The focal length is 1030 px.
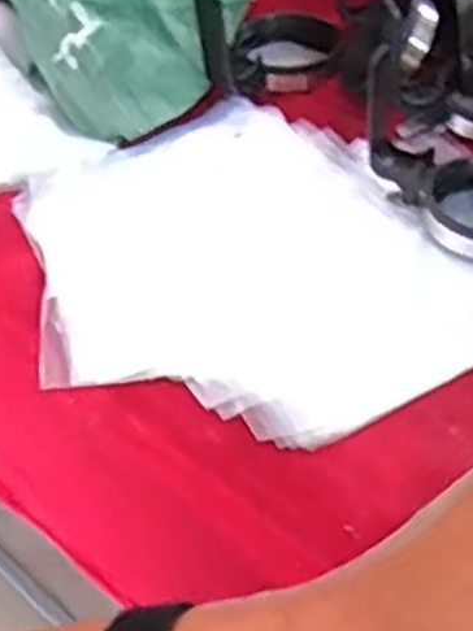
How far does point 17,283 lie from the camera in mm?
567

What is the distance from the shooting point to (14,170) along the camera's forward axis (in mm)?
624

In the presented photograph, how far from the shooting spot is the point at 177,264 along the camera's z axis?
1.835 feet

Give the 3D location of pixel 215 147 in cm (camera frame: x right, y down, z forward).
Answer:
(-1.3, -10.1, 62.4)

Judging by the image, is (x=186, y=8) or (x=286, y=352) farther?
(x=186, y=8)

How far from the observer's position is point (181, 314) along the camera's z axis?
1.756ft

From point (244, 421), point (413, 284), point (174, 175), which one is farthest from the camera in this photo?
point (174, 175)

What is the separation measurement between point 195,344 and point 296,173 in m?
0.13

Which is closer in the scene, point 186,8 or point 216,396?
point 216,396

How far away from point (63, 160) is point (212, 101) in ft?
0.34

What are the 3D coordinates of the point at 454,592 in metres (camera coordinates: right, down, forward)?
(0.053, 0.067, 0.247)

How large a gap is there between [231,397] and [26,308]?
5.30 inches

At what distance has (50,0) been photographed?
582 mm

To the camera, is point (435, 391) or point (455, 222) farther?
point (455, 222)

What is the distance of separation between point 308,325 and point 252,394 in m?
0.05

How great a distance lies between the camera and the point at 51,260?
57.4 cm

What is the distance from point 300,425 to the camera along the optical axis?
483 mm

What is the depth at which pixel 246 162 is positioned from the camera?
608 mm

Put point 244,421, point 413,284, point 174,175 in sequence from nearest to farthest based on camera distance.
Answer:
point 244,421, point 413,284, point 174,175

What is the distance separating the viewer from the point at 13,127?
62.5 cm

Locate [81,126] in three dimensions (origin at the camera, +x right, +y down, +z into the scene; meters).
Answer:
(-0.096, -0.116, 0.636)

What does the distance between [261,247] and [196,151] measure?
97mm

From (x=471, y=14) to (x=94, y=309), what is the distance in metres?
0.30
